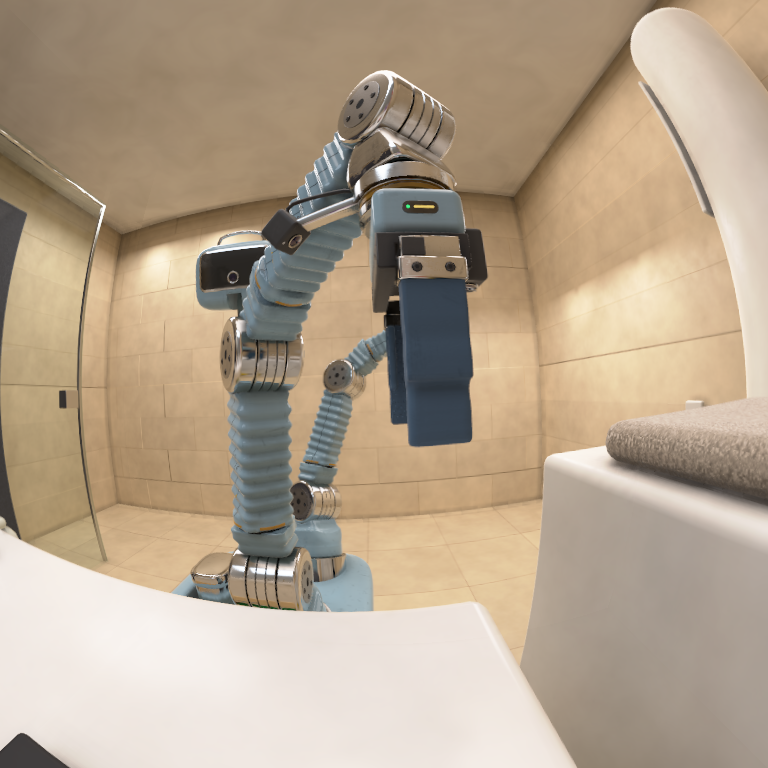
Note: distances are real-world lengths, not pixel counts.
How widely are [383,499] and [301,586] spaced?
2.115 m

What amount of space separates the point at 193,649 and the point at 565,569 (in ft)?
1.611

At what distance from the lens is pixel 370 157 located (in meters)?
0.180

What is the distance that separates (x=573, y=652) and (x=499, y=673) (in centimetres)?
41.3

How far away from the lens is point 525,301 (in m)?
2.519

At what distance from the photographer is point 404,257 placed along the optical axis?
13.8 cm

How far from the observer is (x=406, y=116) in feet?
0.573

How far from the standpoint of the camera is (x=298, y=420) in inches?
95.53

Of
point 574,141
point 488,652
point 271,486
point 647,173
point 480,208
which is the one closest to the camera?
point 488,652

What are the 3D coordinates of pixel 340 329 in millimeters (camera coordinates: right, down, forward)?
(-328, -411, 2458)

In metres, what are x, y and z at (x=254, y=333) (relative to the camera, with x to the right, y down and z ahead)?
(-0.147, -0.057, 0.352)

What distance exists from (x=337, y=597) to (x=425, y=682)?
0.634 m

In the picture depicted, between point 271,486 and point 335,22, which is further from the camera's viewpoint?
point 335,22

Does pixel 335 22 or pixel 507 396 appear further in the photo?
pixel 507 396

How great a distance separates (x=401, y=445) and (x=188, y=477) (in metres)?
1.806

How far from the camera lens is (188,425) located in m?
2.390

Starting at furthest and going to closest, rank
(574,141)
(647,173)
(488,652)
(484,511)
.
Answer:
(484,511)
(574,141)
(647,173)
(488,652)

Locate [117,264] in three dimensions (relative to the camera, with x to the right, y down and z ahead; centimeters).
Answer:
(-265.9, -119.2, 240.0)

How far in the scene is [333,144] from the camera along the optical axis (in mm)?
224

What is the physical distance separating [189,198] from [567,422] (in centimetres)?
351.6

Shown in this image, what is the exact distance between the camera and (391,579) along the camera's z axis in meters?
1.504

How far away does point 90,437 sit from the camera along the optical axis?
6.847ft
